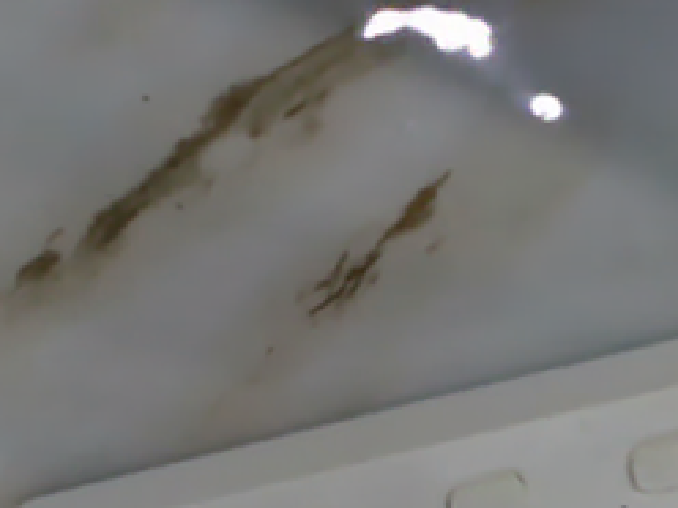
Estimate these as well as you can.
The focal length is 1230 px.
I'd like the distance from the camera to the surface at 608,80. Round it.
11 inches
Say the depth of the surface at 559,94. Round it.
11 inches
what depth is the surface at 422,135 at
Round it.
11 inches
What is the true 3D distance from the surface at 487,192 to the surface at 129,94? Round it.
3 inches
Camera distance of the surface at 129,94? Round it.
11 inches
